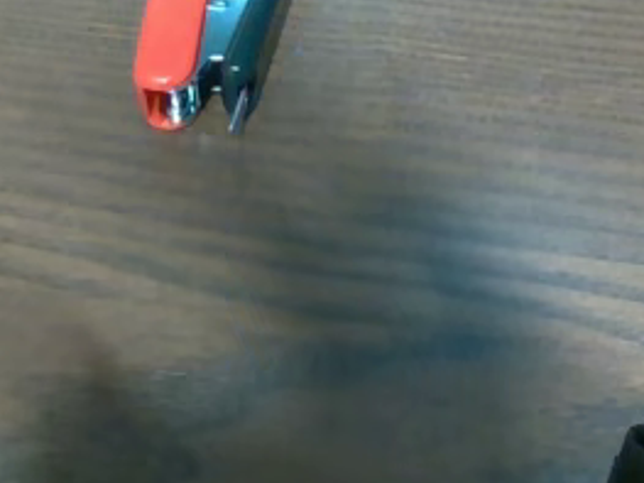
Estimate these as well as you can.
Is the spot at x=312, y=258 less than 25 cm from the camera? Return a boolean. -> true
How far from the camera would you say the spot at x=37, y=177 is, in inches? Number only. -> 7.8
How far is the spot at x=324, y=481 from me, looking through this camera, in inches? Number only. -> 6.8
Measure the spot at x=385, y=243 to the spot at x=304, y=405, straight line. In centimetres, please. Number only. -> 4.4
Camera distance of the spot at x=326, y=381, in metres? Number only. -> 0.181
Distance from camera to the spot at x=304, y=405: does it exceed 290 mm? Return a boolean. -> false
